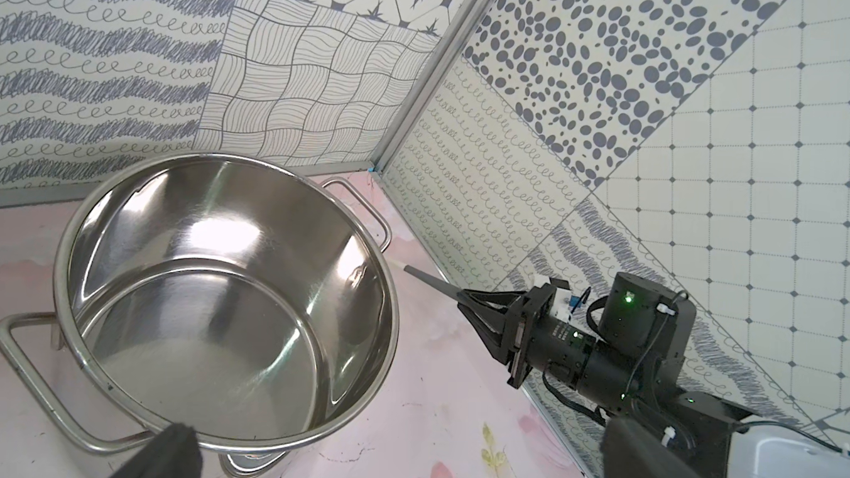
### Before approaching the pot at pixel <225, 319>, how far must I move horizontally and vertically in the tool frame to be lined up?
Left 19.8 centimeters, then down 23.7 centimeters.

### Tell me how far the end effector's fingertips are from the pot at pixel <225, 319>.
44.0 centimeters.

